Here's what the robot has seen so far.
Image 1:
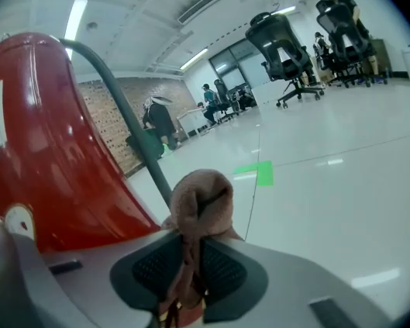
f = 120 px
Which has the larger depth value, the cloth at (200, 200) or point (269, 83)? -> point (269, 83)
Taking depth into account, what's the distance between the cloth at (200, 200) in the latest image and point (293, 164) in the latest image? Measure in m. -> 0.37
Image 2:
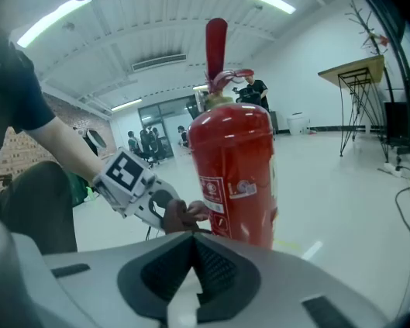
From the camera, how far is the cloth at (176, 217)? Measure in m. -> 0.19
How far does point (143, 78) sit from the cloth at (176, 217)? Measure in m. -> 4.30
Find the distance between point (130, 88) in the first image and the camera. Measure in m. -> 2.45
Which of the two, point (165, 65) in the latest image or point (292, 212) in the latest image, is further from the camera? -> point (165, 65) in the latest image
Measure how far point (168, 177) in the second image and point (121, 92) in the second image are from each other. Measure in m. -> 3.92
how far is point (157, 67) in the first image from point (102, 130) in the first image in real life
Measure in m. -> 2.80
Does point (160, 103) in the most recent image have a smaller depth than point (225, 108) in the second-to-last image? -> No.
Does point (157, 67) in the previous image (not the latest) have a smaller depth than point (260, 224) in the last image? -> No.
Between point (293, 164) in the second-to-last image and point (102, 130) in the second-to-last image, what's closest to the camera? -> point (293, 164) in the second-to-last image
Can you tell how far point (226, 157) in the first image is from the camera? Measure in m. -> 0.63
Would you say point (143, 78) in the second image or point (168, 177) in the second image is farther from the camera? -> point (143, 78) in the second image
